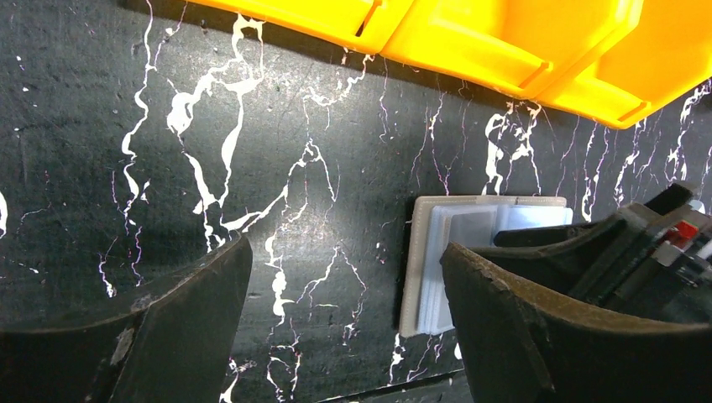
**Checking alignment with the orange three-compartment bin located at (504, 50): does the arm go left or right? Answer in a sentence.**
Measured against the claw, the orange three-compartment bin located at (504, 50) lies right.

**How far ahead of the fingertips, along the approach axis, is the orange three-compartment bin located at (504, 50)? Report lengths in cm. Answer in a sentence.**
Projected onto the approach axis, the distance from the fingertips to the orange three-compartment bin located at (504, 50) comes to 11.8 cm.

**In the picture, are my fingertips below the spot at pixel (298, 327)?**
No.

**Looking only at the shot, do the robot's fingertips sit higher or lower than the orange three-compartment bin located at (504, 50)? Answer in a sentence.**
The robot's fingertips are lower in the shot.

